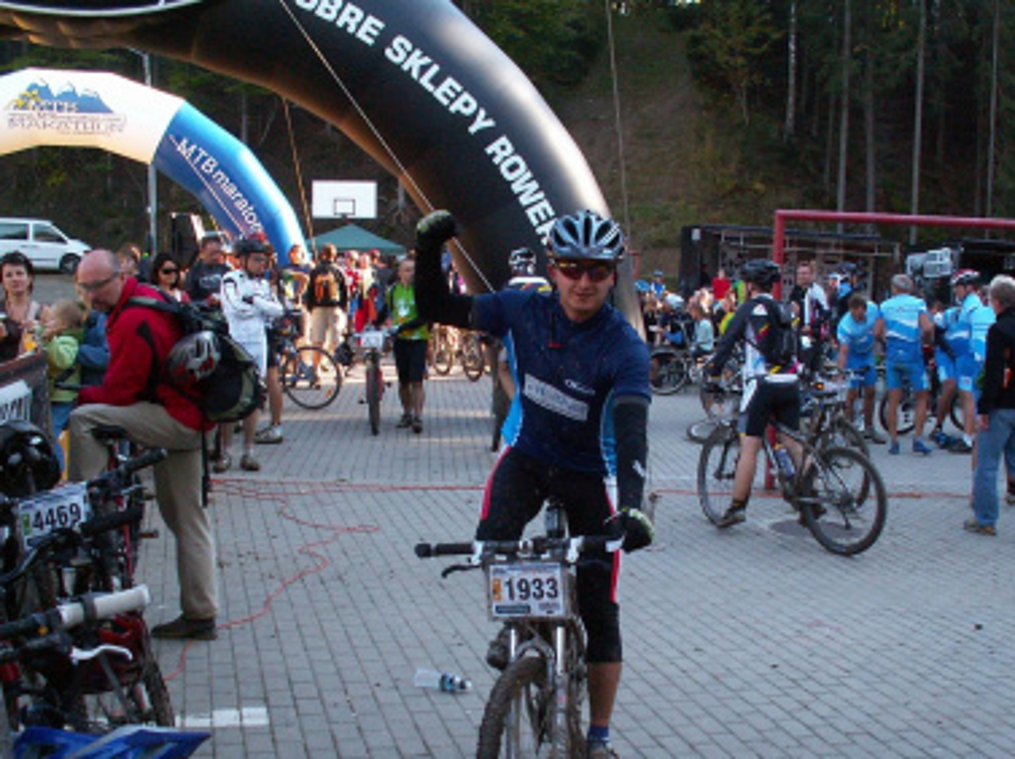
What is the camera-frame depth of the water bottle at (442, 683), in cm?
602.0
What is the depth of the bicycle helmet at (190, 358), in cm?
616.0
